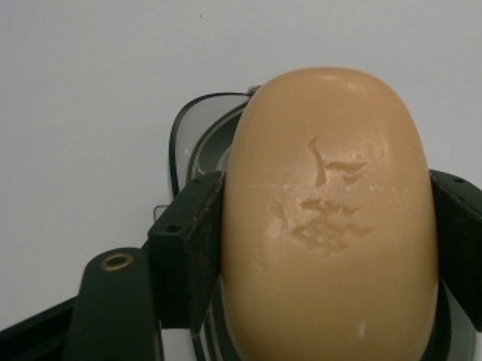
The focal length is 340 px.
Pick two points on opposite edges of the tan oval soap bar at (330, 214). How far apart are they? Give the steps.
Actual size ≈ 5.1 cm
Opposite edges: (223, 214), (433, 214)
Size in pixels = 433 − 223 = 210 px
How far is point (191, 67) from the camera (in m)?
0.21
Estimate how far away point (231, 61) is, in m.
0.22
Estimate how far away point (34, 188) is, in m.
0.17
